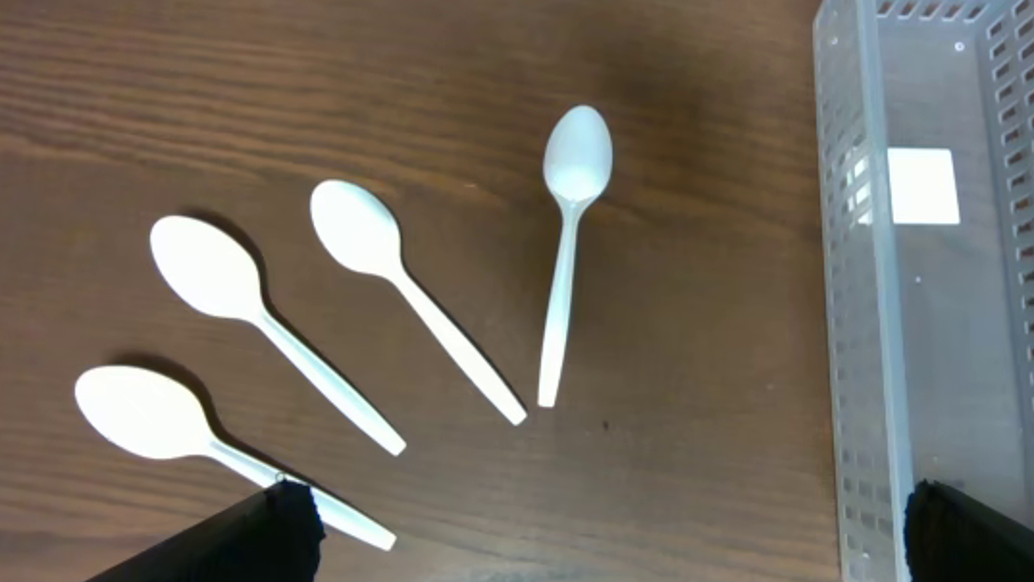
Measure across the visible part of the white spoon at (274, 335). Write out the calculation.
Real span ≈ 17.1 cm
Endpoints: (160, 221), (393, 454)
Span in the image = √((393 − 160)² + (454 − 221)²) = 330 px
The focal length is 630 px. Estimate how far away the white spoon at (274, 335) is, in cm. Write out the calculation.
Depth = focal length × real span ÷ span in the image = 630 × 17.1 ÷ 330 = 32.6 cm
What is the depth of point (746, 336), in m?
0.335
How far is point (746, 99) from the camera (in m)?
0.362
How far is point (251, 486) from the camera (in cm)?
30.6
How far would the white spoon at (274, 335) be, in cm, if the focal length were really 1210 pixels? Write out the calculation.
Depth = focal length × real span ÷ span in the image = 1210 × 17.1 ÷ 330 = 62.7 cm
